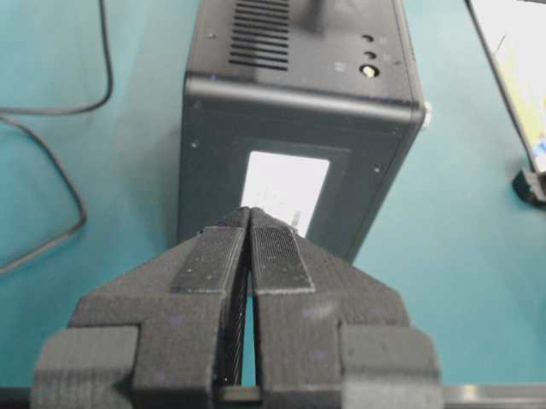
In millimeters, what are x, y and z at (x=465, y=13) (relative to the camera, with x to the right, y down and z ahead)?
(269, -250, 718)

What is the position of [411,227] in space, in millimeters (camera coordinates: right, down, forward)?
(130, 24, 475)

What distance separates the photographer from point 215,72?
0.845 ft

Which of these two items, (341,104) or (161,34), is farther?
(161,34)

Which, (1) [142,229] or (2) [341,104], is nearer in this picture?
(2) [341,104]

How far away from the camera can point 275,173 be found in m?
0.298

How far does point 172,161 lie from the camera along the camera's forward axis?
1.591 feet

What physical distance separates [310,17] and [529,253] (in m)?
0.312

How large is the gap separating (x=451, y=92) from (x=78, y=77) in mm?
400

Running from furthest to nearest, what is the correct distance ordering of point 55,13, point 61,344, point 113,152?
point 55,13, point 113,152, point 61,344

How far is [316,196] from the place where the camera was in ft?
1.025

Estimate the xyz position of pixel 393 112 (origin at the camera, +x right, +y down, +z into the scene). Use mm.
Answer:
(64, -44, 265)

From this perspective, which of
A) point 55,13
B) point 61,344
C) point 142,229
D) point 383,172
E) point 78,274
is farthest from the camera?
point 55,13

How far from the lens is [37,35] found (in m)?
0.568

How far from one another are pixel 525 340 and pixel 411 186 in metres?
0.164

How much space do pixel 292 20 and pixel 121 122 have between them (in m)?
0.260

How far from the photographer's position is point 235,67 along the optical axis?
26.1 cm

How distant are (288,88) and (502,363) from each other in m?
0.283

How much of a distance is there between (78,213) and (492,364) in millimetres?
341

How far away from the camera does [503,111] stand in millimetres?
598

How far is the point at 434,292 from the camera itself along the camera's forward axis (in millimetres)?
436

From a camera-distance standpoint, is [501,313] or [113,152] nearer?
[501,313]

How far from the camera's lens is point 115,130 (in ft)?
1.633
